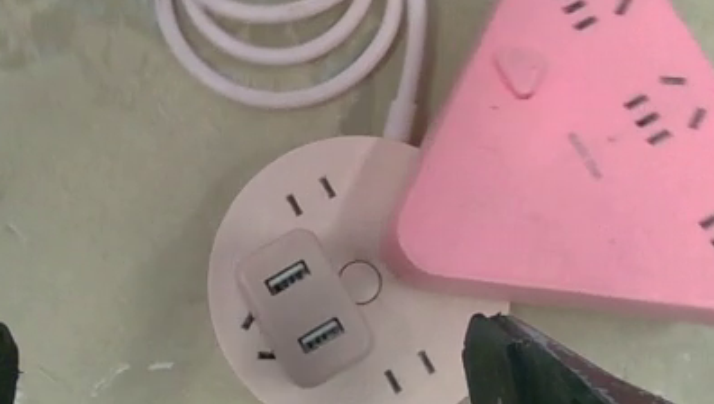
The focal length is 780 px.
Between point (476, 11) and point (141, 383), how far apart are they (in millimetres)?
190

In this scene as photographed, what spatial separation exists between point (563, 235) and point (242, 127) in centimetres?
12.6

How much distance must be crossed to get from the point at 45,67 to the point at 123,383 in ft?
0.408

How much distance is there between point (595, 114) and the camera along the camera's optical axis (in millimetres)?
242

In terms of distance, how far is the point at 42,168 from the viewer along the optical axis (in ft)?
0.934

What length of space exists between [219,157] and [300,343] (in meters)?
0.106

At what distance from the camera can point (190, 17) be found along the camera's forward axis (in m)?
0.299

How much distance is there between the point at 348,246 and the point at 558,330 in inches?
3.36

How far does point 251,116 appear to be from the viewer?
294 mm

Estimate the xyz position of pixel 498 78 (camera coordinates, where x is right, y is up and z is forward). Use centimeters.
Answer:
(4.3, 3.8, 24.0)

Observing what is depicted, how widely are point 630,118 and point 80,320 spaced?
0.199m

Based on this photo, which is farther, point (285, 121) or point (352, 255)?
point (285, 121)

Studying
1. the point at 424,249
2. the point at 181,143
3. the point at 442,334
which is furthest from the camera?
the point at 181,143

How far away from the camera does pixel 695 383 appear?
0.290m

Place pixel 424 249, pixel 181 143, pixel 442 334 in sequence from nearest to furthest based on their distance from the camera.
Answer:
pixel 424 249
pixel 442 334
pixel 181 143

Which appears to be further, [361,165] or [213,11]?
[213,11]

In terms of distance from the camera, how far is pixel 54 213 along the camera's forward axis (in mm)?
282

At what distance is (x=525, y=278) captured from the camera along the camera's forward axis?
0.229m

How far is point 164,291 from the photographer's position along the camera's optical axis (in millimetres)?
280

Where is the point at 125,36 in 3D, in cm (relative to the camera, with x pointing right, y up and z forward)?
(-9.1, 6.4, 29.6)

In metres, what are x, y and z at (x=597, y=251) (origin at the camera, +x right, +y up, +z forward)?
(0.070, -0.015, 0.233)

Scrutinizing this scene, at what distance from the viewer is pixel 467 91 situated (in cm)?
23.9

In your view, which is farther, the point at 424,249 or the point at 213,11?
the point at 213,11
